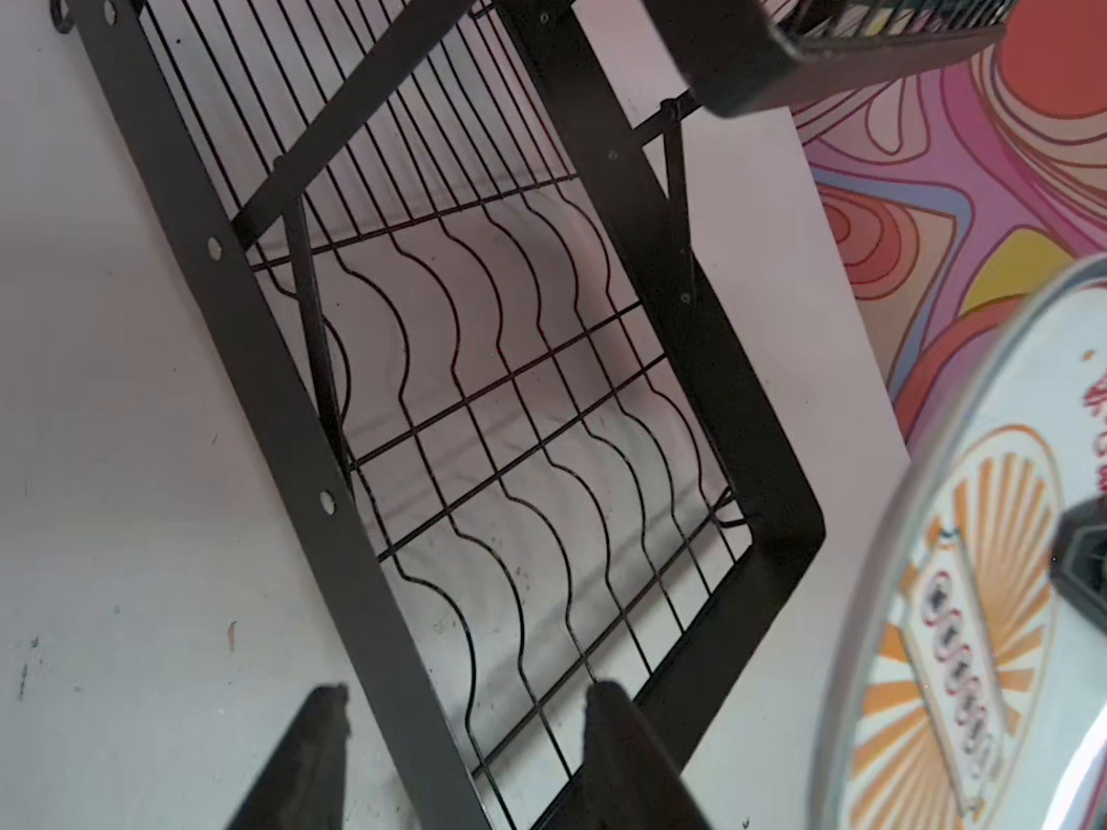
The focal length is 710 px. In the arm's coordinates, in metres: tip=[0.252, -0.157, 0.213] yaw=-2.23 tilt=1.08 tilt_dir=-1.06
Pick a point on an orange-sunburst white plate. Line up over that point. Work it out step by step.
Orange-sunburst white plate: at (981, 689)
Going straight down, the gripper lands at: (104, 729)
Error right in the image ≈ 0.146 m
Error up in the image ≈ 0.006 m
Image right, in the arm's axes = (cos(yaw), sin(yaw)) = (cos(-2.23), sin(-2.23)) = (-0.612, -0.790)
Image up, in the arm's axes = (-sin(yaw), cos(yaw)) = (0.790, -0.612)
Move = error right × image right + error up × image up = 0.146 × (-0.612, -0.790) + 0.006 × (0.790, -0.612) = (-0.085, -0.119) m
Target = tip + move = (0.252, -0.157) + (-0.085, -0.119) = (0.167, -0.276) m
Distance to move = √((-0.085)² + (-0.119)²) = 0.146 m
Lined up to begin with (within 0.02 m)? 0.146 ≥ 0.02, so no
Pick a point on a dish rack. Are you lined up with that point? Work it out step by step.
Dish rack: at (519, 431)
Going straight down, the gripper lands at: (104, 729)
Error right in the image ≈ 0.177 m
Error up in the image ≈ 0.131 m
Image right, in the arm's axes = (cos(yaw), sin(yaw)) = (cos(-2.23), sin(-2.23)) = (-0.612, -0.790)
Image up, in the arm's axes = (-sin(yaw), cos(yaw)) = (0.790, -0.612)
Move = error right × image right + error up × image up = 0.177 × (-0.612, -0.790) + 0.131 × (0.790, -0.612) = (-0.005, -0.220) m
Target = tip + move = (0.252, -0.157) + (-0.005, -0.220) = (0.247, -0.377) m
Distance to move = √((-0.005)² + (-0.220)²) = 0.220 m
Lined up (within 0.02 m)? 0.220 ≥ 0.02, so no
